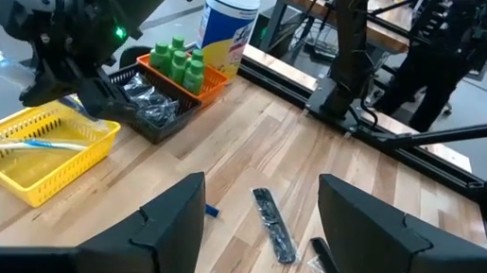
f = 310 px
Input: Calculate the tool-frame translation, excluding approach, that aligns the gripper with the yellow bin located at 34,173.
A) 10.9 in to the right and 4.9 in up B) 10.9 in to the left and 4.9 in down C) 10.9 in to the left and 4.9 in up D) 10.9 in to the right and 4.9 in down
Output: B)
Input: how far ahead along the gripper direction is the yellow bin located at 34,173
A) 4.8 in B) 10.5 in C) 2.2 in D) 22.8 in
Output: B)
